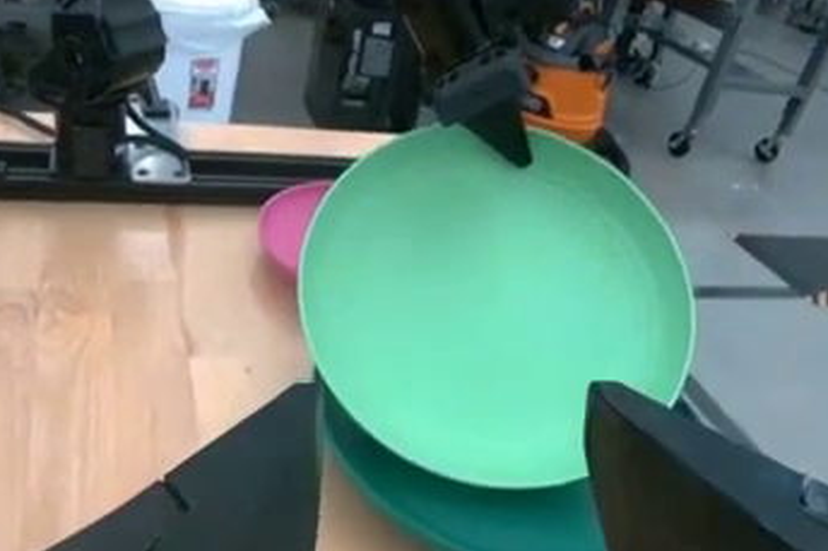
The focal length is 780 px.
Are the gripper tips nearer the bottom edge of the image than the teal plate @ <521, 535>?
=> no
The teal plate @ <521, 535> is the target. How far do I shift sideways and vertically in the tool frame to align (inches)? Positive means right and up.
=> +2.6, -8.7
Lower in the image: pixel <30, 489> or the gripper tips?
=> pixel <30, 489>
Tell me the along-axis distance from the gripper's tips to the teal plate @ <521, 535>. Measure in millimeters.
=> 249
